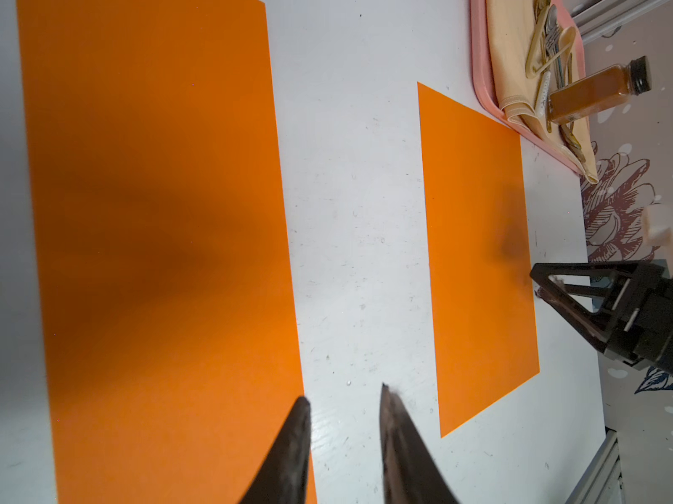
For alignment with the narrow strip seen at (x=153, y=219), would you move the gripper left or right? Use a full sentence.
To center on the narrow strip seen at (x=153, y=219), the arm must translate left.
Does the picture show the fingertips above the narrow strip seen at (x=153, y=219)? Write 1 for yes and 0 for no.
0.
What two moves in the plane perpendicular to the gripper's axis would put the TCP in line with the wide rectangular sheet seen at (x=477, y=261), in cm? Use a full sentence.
The in-plane displacement from the gripper axis to the wide rectangular sheet seen at (x=477, y=261) amounts to 13.8 cm to the right and 6.0 cm down.
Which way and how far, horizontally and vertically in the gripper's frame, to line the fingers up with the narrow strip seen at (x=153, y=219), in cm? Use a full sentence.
In the gripper frame, pointing the fingers straight at the narrow strip seen at (x=153, y=219) calls for a shift of 9.1 cm to the left and 3.9 cm up.
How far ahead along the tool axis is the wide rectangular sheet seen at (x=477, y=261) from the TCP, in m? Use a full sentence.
Ignoring sideways offset, the wide rectangular sheet seen at (x=477, y=261) is ahead of the fingertips along the tool axis by 0.196 m.
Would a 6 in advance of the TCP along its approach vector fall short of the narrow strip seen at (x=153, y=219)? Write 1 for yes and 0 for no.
0
